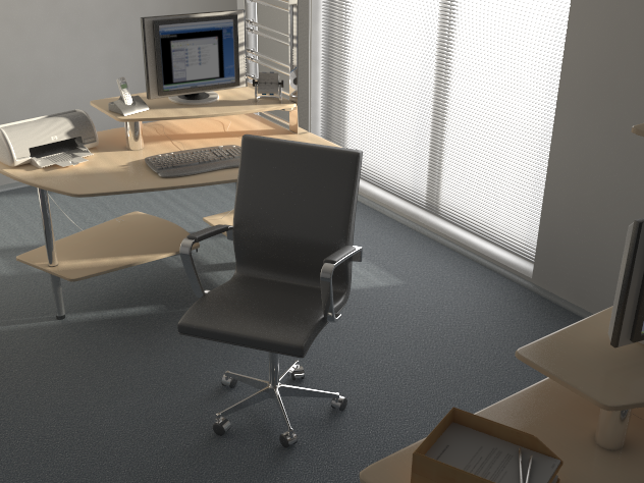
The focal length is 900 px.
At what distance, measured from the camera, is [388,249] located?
16.8ft

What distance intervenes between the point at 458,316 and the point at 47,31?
3.06m

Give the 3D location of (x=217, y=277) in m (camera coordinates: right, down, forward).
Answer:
(-0.54, 0.19, 4.78)

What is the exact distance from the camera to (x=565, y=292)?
454cm

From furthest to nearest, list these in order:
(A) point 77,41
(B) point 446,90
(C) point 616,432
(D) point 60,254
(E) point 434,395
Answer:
(A) point 77,41 > (B) point 446,90 > (D) point 60,254 > (E) point 434,395 > (C) point 616,432

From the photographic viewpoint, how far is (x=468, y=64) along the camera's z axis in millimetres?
4818

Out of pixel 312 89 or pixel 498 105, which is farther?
pixel 312 89

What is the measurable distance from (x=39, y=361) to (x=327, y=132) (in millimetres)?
2657

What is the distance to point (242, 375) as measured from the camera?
377 centimetres

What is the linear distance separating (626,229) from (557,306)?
0.60m

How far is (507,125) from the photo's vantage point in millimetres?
4680

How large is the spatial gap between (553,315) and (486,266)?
0.59 meters

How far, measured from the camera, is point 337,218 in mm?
3496

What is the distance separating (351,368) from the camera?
158 inches

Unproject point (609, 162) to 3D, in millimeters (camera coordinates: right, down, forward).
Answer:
(1332, -367, 4127)

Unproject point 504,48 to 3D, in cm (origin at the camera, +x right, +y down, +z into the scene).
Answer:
(92, -97, 458)

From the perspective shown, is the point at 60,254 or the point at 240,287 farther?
the point at 60,254

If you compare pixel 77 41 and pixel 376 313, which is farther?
pixel 77 41

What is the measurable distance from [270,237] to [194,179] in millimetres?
614

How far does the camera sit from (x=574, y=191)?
4.34 metres

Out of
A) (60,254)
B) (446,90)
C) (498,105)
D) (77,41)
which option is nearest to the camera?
(60,254)

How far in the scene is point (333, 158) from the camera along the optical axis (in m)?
3.49

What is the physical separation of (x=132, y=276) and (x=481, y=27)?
2220 mm
